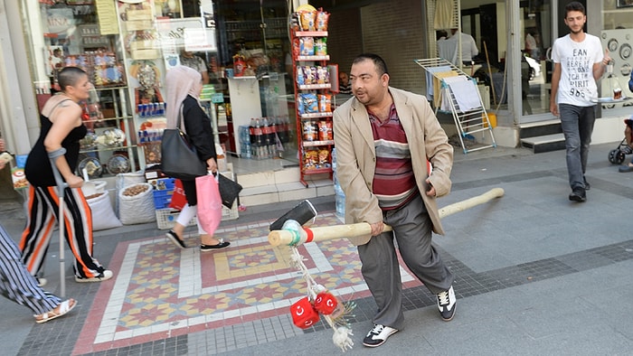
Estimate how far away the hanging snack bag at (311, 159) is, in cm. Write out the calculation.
Opposite edges: (310, 149), (310, 169)
Actual size ≈ 23.9 cm
Size in the image = 169 - 149 = 20 px
Focal length ≈ 530 px
Distance = focal length * actual size / size in the image = 530 * 23.9 / 20 = 633.4 cm
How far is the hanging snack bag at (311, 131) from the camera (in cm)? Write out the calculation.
Opposite edges: (310, 120), (310, 141)
Actual size ≈ 24.3 cm
Size in the image = 141 - 120 = 21 px
Distance = focal length * actual size / size in the image = 530 * 24.3 / 21 = 613.3 cm
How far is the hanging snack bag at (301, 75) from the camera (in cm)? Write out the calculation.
Opposite edges: (301, 66), (301, 85)
Actual size ≈ 22.3 cm
Size in the image = 85 - 66 = 19 px
Distance = focal length * actual size / size in the image = 530 * 22.3 / 19 = 622.1 cm
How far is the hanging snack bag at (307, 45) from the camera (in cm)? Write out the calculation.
Opposite edges: (307, 37), (307, 55)
Actual size ≈ 21.4 cm
Size in the image = 55 - 37 = 18 px
Distance = focal length * actual size / size in the image = 530 * 21.4 / 18 = 630.1 cm
